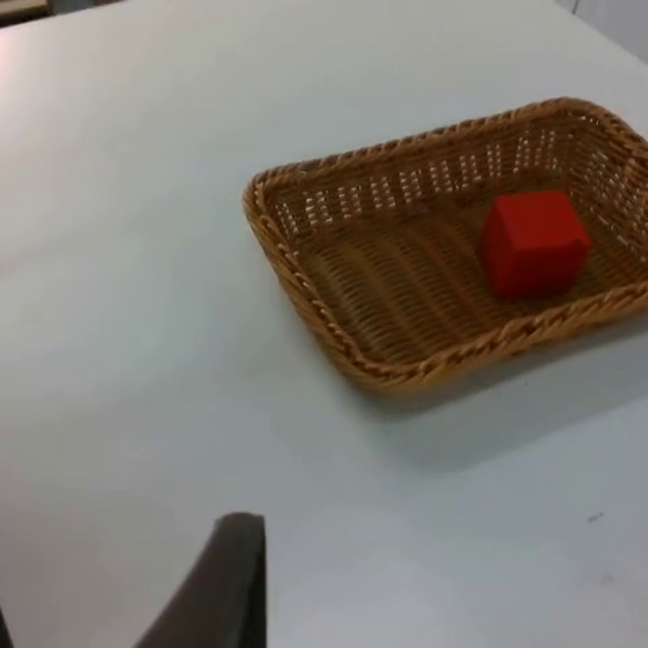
Is the cube small enough across to fit a 5 cm opening? Format: JSON -> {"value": false}
How far off is the basket located at (x=294, y=277) from the cube located at (x=535, y=240)? In centimetres, please. Format: JSON -> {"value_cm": 15.4}
